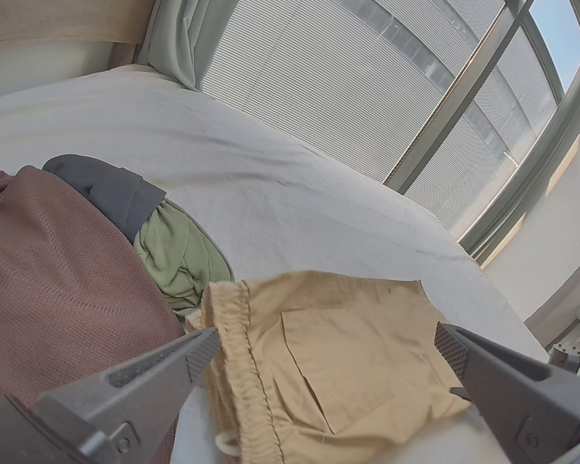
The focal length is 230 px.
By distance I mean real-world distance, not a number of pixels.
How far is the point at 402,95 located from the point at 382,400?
4.693 ft

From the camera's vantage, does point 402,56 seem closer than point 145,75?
No

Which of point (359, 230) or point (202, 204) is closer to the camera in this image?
point (202, 204)

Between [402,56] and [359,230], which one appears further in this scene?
[402,56]

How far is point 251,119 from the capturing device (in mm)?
949

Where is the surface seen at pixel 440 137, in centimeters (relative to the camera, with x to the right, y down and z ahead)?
(90.7, -57.3, 115.8)

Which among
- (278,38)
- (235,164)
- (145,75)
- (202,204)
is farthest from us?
(278,38)

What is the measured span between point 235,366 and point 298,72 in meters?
1.200

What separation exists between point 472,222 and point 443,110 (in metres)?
1.056

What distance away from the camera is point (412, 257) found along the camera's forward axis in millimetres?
632

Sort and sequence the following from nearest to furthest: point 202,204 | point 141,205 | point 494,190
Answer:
point 141,205 → point 202,204 → point 494,190

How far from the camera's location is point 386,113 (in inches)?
45.63

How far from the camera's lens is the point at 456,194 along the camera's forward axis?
4.876 feet

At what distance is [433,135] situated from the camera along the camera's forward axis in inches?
46.46

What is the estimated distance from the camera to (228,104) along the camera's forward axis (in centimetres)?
102.9

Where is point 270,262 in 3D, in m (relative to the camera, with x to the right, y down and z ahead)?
(-0.029, 0.044, 0.341)

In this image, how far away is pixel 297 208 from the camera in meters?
0.510

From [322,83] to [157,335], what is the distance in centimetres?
121.9

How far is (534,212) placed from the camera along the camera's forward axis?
1273 millimetres

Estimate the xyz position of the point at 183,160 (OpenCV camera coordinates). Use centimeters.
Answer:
(-20.6, -13.2, 41.5)

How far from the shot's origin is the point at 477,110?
1.075 meters

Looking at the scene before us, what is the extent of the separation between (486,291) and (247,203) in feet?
3.271

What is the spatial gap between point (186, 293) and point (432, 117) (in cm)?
159.4
